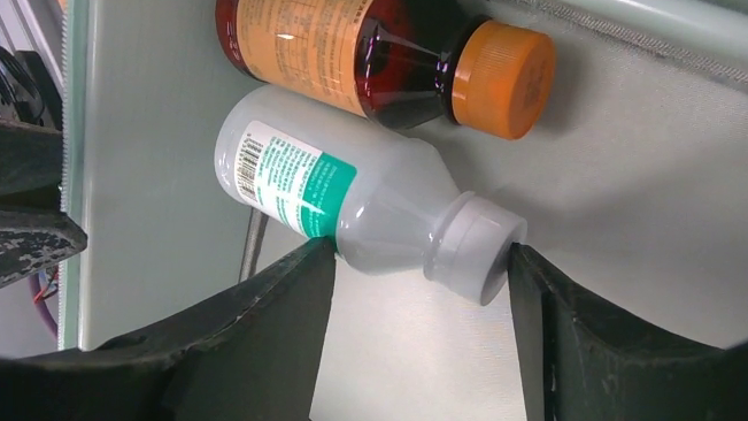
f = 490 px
Query: Please work out how wide the white bottle at (352, 182) is.
Result: I'd say 3.8 cm.
Query: Give me the direct distance from the orange cap at (507, 61) to the amber bottle at (352, 32).
Result: Somewhere around 4.0 cm.
Query: Can you tell how far the white bottle at (352, 182) is from the camera?
Result: 13.7 cm or so.
